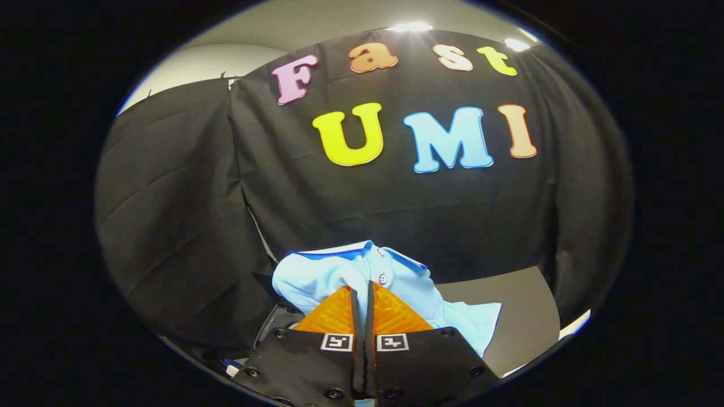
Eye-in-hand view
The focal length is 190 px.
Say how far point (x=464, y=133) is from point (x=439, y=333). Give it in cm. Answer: About 82.9 centimeters.
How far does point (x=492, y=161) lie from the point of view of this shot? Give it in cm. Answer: About 66.4 centimeters.
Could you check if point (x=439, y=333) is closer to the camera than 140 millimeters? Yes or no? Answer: Yes.
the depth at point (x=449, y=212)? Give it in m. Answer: About 0.812 meters.
